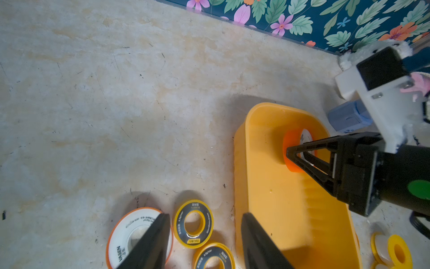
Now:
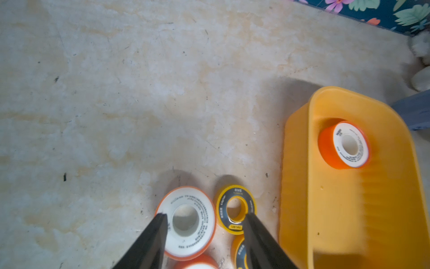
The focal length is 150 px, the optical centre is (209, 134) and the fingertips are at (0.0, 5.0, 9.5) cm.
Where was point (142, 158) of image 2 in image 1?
[97, 184]
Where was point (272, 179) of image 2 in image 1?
[229, 189]
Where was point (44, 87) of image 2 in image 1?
out of view
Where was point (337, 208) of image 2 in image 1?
[285, 207]
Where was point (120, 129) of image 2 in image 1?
[72, 156]
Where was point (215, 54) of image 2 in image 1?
[172, 76]
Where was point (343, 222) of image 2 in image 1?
[292, 219]
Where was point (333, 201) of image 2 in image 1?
[281, 202]
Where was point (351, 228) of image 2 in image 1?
[299, 223]
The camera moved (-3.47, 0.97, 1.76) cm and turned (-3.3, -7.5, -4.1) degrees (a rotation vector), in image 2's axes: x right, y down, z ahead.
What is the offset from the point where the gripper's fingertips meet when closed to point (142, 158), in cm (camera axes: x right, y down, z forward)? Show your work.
Match in image 1: (97, 184)
Lens distortion: small
Without the rotation = (97, 184) rotated by (3.3, 7.5, 4.1) degrees = (124, 164)
Parallax in x = 124 - 142 = -18 px
Pixels from centre = 124 - 209 = -85 px
Depth = (focal length * move right - pixels from centre * move ahead) / parallax = (150 * (-3.47) - (-85) * 1.76) / (-18) = (-520.5 - (-149.6)) / (-18) = -370.9 / (-18) = 20.6 cm
Right of the camera ≈ -9.1 cm
Down from the camera ≈ 3.1 cm
Offset = (right, down, depth) - fingertips = (-9.1, 3.1, 20.6) - (0.0, 5.0, 9.5) = (-9.1, -1.9, 11.1) cm
Between the fingers? no
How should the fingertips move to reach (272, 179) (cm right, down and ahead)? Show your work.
Match in image 1: (229, 189)
Lens distortion: small
Without the rotation = (229, 189) rotated by (3.3, 7.5, 4.1) degrees = (245, 183)
Parallax in x = 245 - 272 = -27 px
Pixels from centre = 245 - 209 = 36 px
Depth = (focal length * move right - pixels from centre * move ahead) / parallax = (150 * (-3.47) - 36 * 1.76) / (-27) = (-520.5 - 63.36) / (-27) = -583.86 / (-27) = 21.6 cm
Right of the camera ≈ 9.1 cm
Down from the camera ≈ 6.0 cm
Offset = (right, down, depth) - fingertips = (9.1, 6.0, 21.6) - (0.0, 5.0, 9.5) = (9.1, 1.0, 12.1) cm
Between the fingers? no
